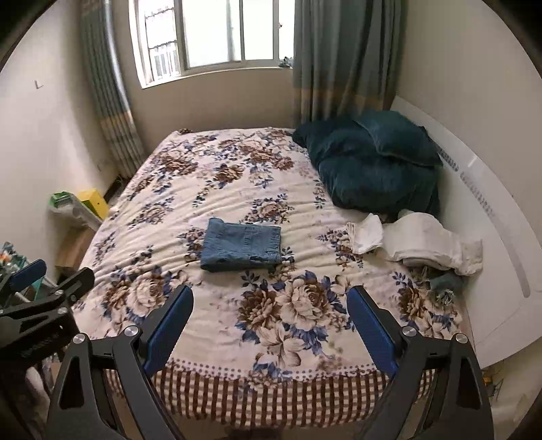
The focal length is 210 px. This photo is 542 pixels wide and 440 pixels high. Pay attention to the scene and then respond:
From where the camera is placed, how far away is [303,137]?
1.286m

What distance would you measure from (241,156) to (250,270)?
0.791 m

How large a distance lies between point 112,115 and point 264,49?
1.564m

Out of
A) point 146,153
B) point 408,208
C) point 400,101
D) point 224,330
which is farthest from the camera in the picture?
point 146,153

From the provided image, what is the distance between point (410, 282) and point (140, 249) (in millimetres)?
1157

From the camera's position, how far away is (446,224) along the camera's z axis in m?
0.834

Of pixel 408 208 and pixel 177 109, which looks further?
pixel 177 109

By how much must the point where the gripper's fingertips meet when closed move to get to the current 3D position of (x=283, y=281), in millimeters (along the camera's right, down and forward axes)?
(48, 148, 599)

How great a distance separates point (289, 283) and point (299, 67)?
153.0 centimetres

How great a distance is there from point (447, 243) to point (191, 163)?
147.2cm

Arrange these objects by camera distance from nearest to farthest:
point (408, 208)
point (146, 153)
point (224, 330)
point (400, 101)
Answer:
point (224, 330) < point (408, 208) < point (400, 101) < point (146, 153)

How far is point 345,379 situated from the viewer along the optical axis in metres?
0.495

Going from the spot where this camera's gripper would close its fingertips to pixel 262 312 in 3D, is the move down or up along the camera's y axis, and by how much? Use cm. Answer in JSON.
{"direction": "down", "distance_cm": 23.7}

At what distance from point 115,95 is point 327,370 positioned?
246.6 cm

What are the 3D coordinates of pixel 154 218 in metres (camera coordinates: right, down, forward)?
(-0.568, -0.053, 0.921)

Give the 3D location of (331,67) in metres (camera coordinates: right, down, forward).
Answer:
(0.474, -1.252, 1.202)

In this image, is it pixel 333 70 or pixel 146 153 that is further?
pixel 146 153

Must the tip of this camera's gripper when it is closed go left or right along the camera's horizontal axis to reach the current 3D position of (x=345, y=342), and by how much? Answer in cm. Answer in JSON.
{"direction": "right", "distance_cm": 24.3}

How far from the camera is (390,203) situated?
0.855 metres

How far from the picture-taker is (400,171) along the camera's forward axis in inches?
32.17

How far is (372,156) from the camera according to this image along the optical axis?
34.63 inches

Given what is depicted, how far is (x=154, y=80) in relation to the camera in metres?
1.473

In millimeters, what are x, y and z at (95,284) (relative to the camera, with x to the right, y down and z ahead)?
(-787, 247, 676)

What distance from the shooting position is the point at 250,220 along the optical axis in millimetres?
912

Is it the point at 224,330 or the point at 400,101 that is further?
the point at 400,101

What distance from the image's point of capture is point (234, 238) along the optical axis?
0.816 m

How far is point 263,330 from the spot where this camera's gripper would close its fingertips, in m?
0.564
